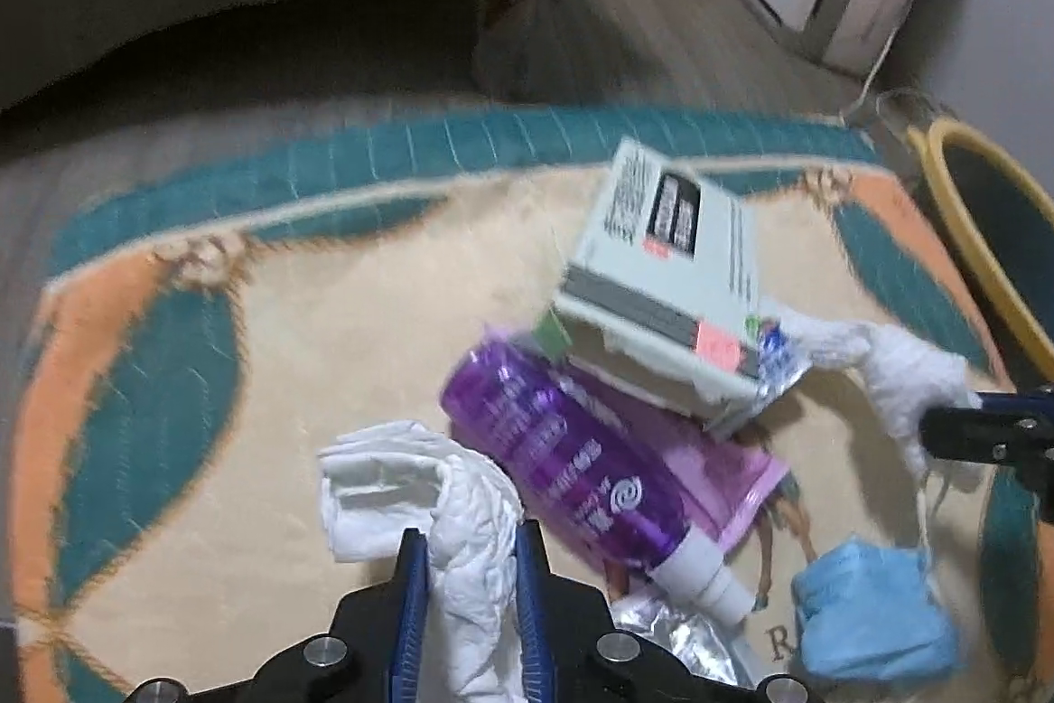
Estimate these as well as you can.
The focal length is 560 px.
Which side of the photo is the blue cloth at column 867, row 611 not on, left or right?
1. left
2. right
1
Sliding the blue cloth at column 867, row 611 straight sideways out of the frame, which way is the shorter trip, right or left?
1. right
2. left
1
